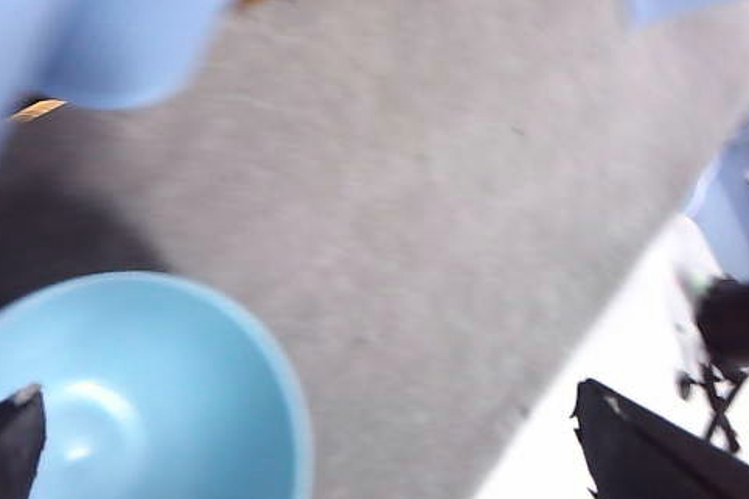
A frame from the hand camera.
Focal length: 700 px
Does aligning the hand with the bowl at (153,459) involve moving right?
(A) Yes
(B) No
(B)

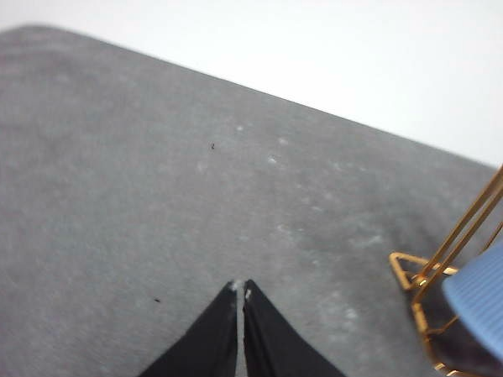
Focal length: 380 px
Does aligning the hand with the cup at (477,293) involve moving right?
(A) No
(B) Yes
(B)

